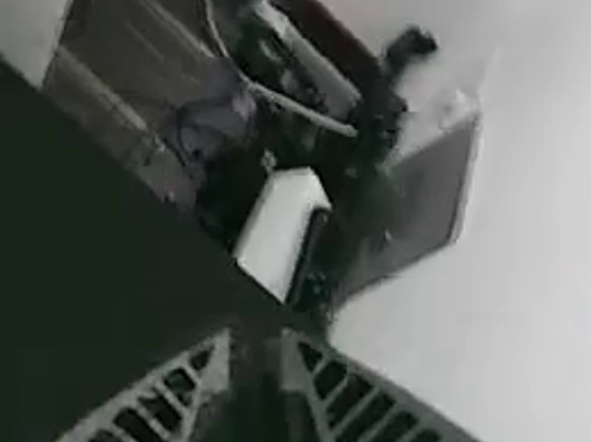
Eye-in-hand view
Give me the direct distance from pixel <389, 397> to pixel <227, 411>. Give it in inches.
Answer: roughly 0.7 inches
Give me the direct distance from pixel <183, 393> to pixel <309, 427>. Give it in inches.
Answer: roughly 0.6 inches
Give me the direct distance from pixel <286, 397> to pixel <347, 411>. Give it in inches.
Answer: roughly 0.3 inches
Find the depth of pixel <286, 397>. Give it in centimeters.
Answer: roughly 11.9 centimeters
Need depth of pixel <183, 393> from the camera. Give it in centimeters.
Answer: roughly 11.8 centimeters
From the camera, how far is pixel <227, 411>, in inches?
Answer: roughly 4.6 inches
